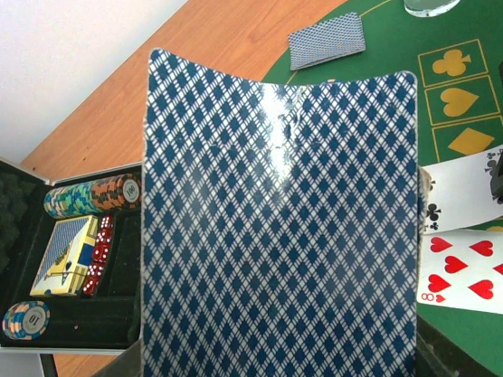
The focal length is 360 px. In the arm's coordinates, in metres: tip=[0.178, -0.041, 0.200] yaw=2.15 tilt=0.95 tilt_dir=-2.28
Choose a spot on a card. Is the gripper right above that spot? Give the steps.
Card: at (499, 273)
Going straight down, the gripper lands at: (291, 323)
Error right in the image ≈ 0.081 m
Error up in the image ≈ 0.049 m
Image right, in the arm's axes = (cos(yaw), sin(yaw)) = (cos(2.15), sin(2.15)) = (-0.547, 0.837)
Image up, in the arm's axes = (-sin(yaw), cos(yaw)) = (-0.837, -0.547)
Move = error right × image right + error up × image up = 0.081 × (-0.547, 0.837) + 0.049 × (-0.837, -0.547) = (-0.085, 0.041) m
Target = tip + move = (0.178, -0.041) + (-0.085, 0.041) = (0.093, 0.000) m
Distance to move = √((-0.085)² + 0.041²) = 0.094 m
Lined up (within 0.02 m)? 0.094 ≥ 0.02, so no
